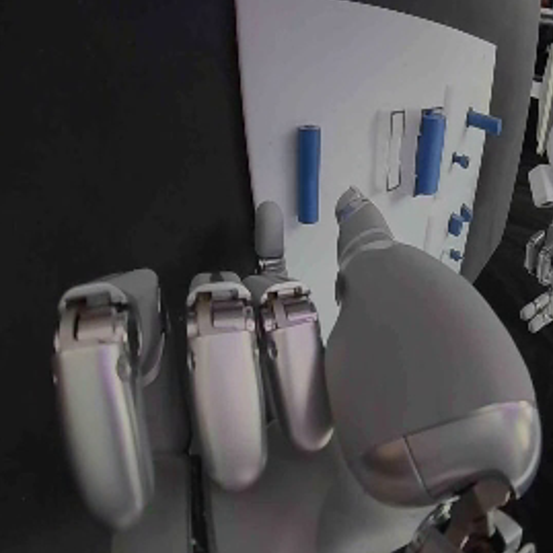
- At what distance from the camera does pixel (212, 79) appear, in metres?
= 0.126
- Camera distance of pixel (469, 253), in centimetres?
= 44.6
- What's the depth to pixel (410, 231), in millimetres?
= 275
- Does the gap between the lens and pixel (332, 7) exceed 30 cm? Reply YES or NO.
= NO
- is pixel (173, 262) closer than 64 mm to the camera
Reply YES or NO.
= NO
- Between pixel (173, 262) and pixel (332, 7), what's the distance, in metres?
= 0.157
